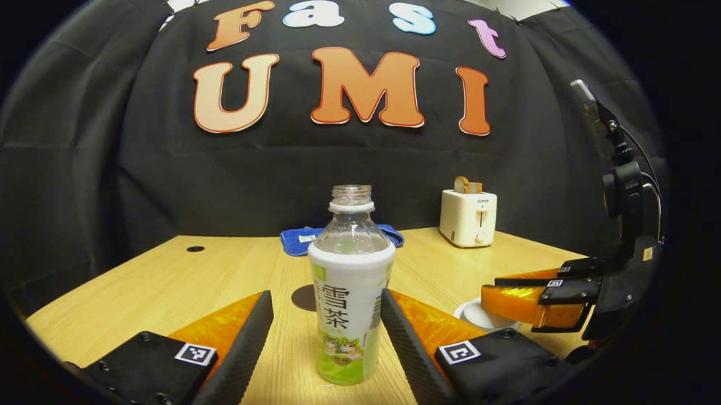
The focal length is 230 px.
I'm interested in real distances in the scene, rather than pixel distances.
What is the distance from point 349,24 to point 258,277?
38.28 inches

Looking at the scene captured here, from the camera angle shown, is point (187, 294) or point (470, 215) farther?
point (470, 215)

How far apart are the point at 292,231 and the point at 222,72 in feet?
2.169

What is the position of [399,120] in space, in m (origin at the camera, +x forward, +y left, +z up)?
(0.660, -0.129, 0.285)

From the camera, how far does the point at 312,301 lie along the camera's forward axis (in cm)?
33.0

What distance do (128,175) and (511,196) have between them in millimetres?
1369

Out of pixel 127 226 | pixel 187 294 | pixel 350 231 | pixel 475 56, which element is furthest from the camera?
pixel 475 56

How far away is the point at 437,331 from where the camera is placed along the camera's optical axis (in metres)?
0.093

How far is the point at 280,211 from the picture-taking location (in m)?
0.659

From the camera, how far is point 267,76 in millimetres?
577

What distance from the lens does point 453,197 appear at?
2.104 feet

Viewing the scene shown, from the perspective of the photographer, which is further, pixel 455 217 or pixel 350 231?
pixel 455 217

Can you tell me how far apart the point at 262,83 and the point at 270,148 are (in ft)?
0.824

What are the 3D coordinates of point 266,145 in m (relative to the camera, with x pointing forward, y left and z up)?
(0.606, 0.269, 0.191)

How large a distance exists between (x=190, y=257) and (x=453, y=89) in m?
1.012

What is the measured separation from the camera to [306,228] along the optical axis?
682 millimetres

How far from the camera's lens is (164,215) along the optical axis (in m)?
0.569

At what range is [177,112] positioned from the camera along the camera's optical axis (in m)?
0.529

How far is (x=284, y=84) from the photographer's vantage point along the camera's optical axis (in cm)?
58.9

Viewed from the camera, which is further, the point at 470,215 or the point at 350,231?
the point at 470,215

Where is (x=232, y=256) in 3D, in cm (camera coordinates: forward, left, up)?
(49.6, 31.5, -15.8)

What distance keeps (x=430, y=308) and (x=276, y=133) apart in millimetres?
638

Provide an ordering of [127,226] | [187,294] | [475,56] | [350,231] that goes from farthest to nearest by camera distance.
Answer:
[475,56], [127,226], [187,294], [350,231]
